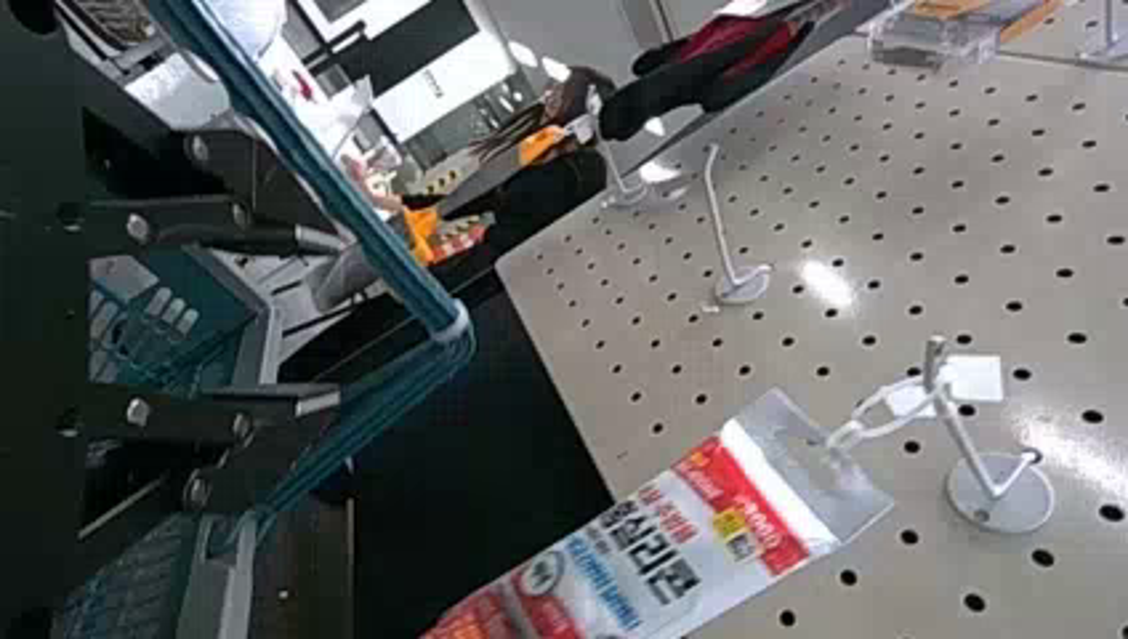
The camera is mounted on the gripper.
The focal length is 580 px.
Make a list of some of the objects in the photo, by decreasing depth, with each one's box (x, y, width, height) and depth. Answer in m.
1. white metal display hook: [585, 85, 64, 123], 0.506 m
2. red and black glove: [599, 16, 212, 125], 0.427 m
3. white metal display hook: [705, 144, 67, 162], 0.367 m
4. clear plastic package: [870, 0, 189, 72], 0.299 m
5. white metal display hook: [825, 338, 231, 197], 0.220 m
6. red and white plastic package: [423, 391, 471, 248], 0.169 m

